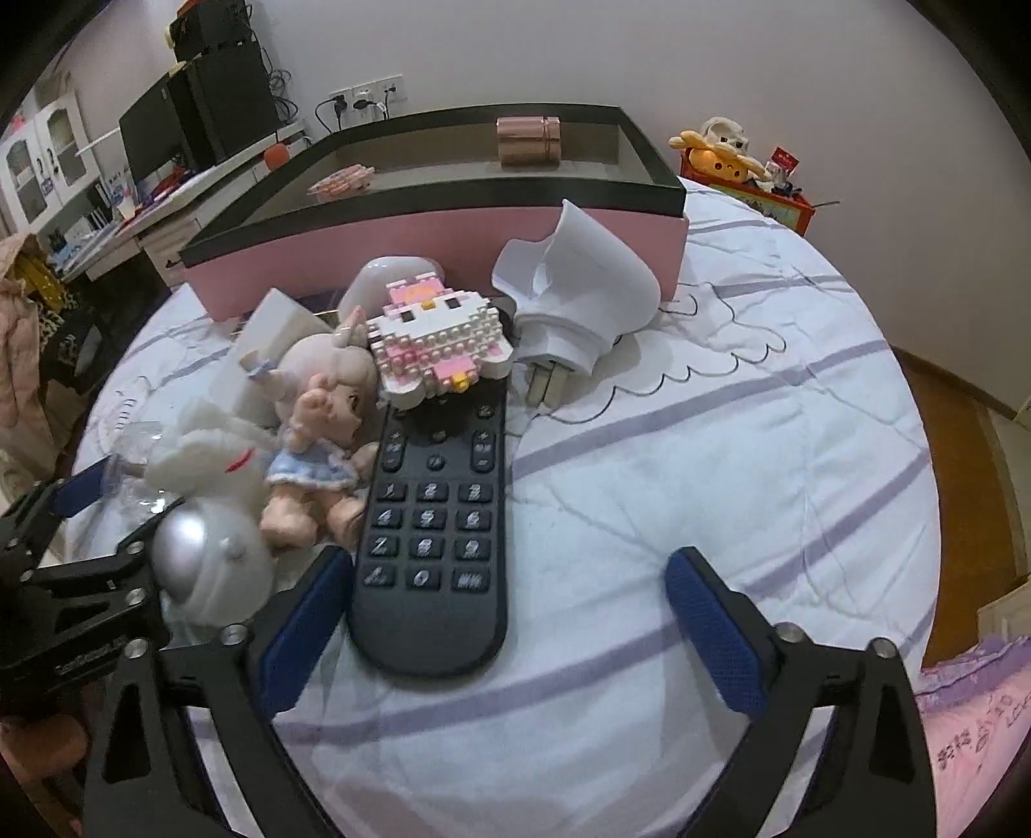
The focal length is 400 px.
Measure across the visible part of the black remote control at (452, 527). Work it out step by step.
Actual span ≈ 4.1 cm
Edge pixels: (363, 527), (504, 527)
Span in the image = 504 − 363 = 141 px
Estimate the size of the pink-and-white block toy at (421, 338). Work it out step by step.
Actual span ≈ 4.3 cm
Edge pixels: (373, 355), (498, 313)
Span in the image = √((498 − 373)² + (355 − 313)²) = 132 px
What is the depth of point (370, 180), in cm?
25.2
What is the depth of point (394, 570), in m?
0.10
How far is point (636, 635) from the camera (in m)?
0.10
